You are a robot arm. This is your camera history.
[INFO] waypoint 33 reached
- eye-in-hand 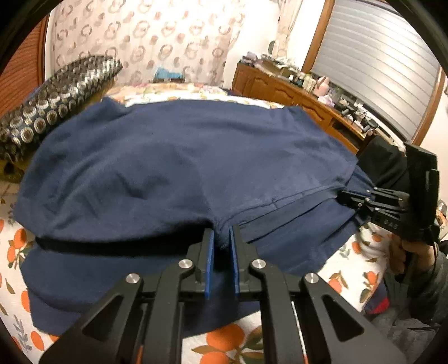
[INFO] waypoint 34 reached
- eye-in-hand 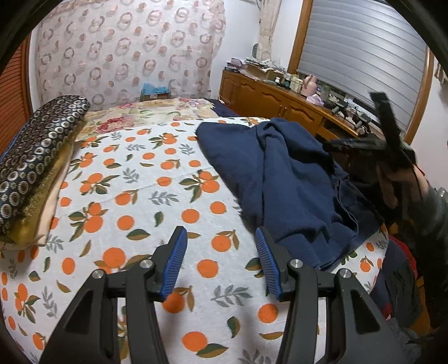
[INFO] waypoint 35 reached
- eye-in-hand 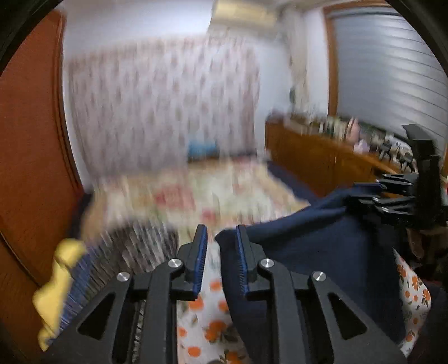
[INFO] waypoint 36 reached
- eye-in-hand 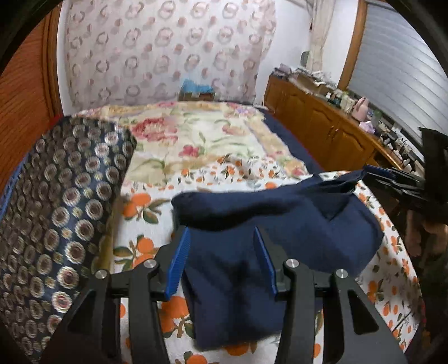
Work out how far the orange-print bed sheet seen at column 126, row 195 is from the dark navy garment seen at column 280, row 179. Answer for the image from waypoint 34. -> Roughly 20.2 cm.
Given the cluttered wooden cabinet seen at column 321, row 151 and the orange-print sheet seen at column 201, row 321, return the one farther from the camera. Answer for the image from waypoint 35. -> The cluttered wooden cabinet.
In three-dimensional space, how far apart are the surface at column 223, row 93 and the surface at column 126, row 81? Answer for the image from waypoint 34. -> Roughly 123.6 cm.
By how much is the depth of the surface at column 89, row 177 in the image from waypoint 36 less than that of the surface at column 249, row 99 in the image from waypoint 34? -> 156.6 cm.
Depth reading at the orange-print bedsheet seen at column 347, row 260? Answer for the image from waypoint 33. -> Roughly 15.0 cm.
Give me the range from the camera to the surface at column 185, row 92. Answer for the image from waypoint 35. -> Roughly 162.4 cm.
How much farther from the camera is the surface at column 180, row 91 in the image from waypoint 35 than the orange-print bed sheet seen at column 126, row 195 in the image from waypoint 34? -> 140.5 cm.
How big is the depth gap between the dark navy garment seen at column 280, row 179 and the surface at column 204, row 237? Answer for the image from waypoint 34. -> Roughly 3.6 cm.
